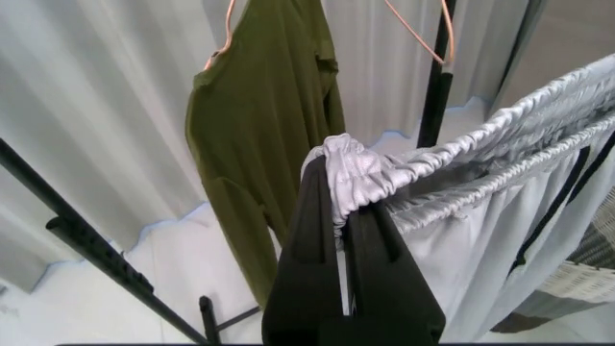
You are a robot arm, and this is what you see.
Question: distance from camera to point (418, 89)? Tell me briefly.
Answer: Measured from the camera, point (418, 89) is 143.6 centimetres away.

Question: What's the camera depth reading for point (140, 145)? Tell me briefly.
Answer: The camera sees point (140, 145) at a depth of 107.8 centimetres.

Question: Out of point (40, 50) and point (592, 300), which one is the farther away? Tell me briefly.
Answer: In this photo, of point (40, 50) and point (592, 300), the more distant one is point (40, 50).

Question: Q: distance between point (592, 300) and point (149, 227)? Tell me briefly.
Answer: The real-world distance between point (592, 300) and point (149, 227) is approximately 146.1 centimetres.

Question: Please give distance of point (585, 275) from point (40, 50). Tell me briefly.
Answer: Measured in 3D, the distance from point (585, 275) to point (40, 50) is 136.8 centimetres.

